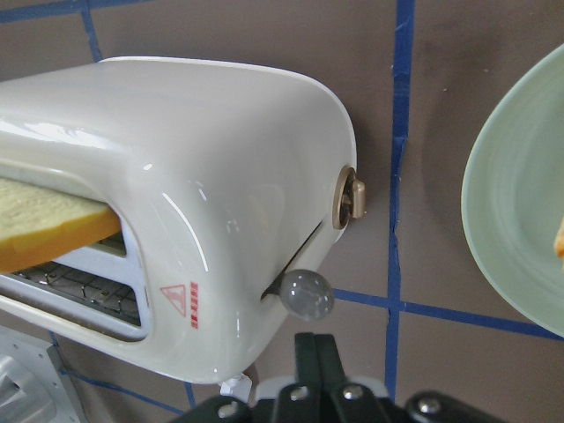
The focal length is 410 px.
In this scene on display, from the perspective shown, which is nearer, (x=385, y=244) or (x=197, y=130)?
(x=197, y=130)

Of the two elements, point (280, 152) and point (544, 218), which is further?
point (544, 218)

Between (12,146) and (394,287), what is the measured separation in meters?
0.262

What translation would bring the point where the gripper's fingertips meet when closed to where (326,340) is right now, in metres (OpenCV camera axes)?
(0.004, -0.012, -0.010)

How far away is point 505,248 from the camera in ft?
0.843

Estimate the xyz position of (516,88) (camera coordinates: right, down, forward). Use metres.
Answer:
(0.117, -0.062, 0.207)

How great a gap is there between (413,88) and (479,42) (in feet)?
0.139

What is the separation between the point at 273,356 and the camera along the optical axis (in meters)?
0.412

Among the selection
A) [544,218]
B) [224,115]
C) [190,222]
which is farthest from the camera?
[544,218]

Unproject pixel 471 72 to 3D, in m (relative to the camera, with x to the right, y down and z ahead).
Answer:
(0.106, -0.078, 0.234)

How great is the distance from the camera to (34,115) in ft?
0.593

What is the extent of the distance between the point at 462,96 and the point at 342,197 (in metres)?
0.093

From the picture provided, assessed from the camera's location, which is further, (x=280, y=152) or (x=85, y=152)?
(x=280, y=152)

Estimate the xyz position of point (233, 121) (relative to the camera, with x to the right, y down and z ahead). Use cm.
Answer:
(-2.4, -3.9, 17.9)

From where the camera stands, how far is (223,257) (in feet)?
0.503

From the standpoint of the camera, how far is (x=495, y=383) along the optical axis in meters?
0.320

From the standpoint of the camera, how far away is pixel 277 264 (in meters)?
0.176

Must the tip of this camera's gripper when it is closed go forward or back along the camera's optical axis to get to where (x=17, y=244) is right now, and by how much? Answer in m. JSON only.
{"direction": "back", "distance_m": 0.018}

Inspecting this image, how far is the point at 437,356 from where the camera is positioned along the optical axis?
0.330 metres

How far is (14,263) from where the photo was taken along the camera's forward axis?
0.141 meters

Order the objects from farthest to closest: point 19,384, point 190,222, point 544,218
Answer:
1. point 19,384
2. point 544,218
3. point 190,222

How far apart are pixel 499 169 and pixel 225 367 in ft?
0.620

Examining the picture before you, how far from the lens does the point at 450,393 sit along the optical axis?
0.341 m

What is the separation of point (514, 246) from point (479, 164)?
6.3 cm

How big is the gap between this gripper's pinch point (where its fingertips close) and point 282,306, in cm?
3.4

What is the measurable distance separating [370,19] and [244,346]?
0.646 ft

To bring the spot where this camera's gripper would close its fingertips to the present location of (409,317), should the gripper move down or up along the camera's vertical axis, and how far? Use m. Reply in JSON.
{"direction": "down", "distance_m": 0.027}
